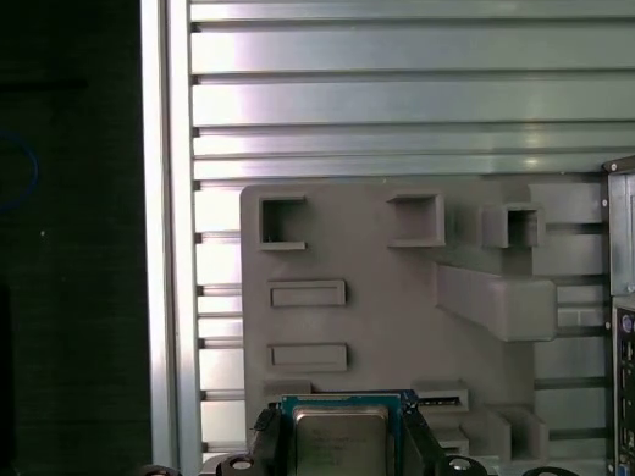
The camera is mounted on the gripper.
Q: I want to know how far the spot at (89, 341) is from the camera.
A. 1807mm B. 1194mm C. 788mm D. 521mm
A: B. 1194mm
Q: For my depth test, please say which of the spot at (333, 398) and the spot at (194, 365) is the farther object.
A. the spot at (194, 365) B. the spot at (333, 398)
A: A. the spot at (194, 365)
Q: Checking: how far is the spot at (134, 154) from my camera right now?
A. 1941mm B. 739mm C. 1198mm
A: C. 1198mm
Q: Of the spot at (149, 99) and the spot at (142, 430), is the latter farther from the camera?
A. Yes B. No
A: A. Yes
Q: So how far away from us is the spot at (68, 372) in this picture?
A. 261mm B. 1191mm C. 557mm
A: B. 1191mm
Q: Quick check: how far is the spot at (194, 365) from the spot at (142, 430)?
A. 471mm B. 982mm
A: B. 982mm
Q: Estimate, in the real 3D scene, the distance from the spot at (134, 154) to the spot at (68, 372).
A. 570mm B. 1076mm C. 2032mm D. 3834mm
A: A. 570mm
